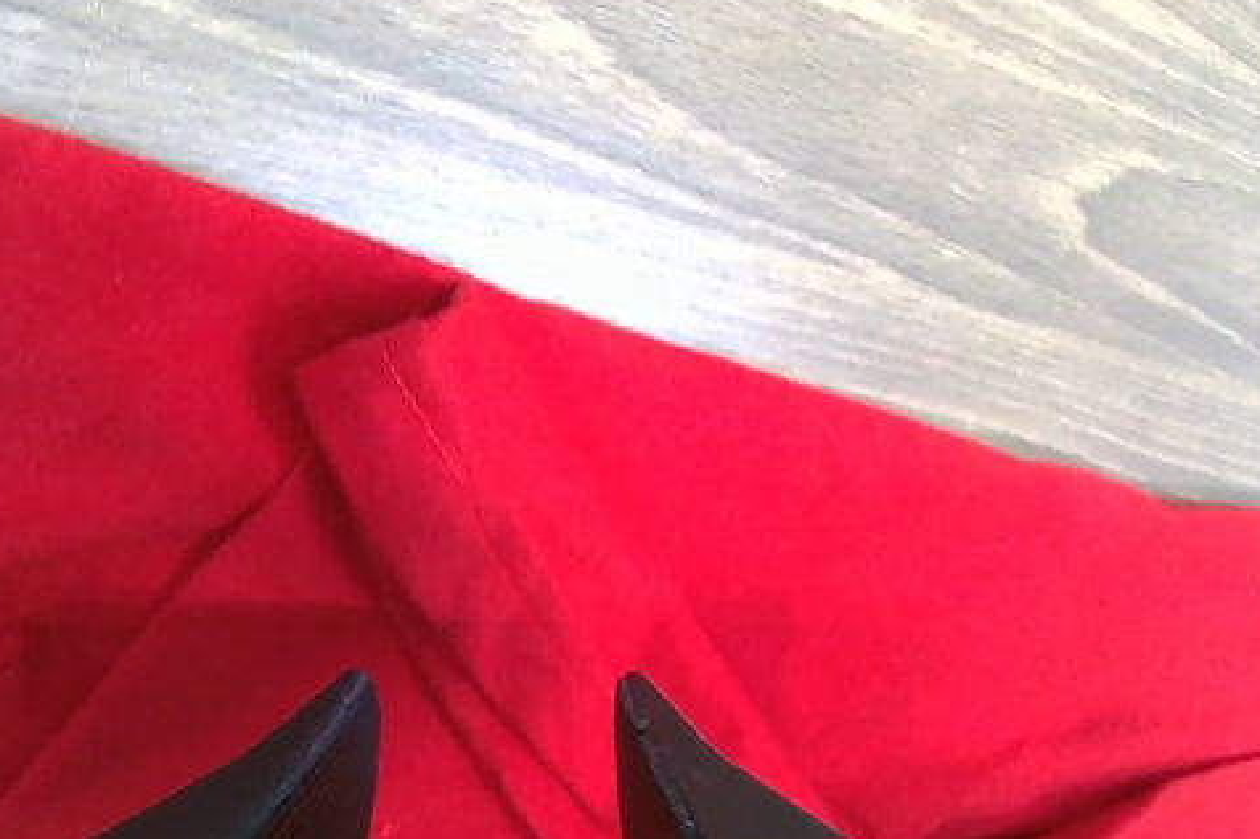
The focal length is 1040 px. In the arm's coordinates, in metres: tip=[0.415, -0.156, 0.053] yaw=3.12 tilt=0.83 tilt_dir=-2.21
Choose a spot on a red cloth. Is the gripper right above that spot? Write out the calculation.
Red cloth: pixel (83, 448)
Where the gripper would land: (412, 650)
Offset right in the image ≈ -0.047 m
Offset up in the image ≈ 0.036 m
Image right, in the arm's axes = (cos(yaw), sin(yaw)) = (cos(3.12), sin(3.12)) = (-1.000, 0.022)
Image up, in the arm's axes = (-sin(yaw), cos(yaw)) = (-0.022, -1.000)
Move = offset right × image right + offset up × image up = -0.047 × (-1.000, 0.022) + 0.036 × (-0.022, -1.000) = (0.046, -0.037) m
Target = tip + move = (0.415, -0.156) + (0.046, -0.037) = (0.461, -0.193) m
Distance to move = √(0.046² + (-0.037)²) = 0.059 m
Lined up (within 0.02 m)? 0.059 ≥ 0.02, so no
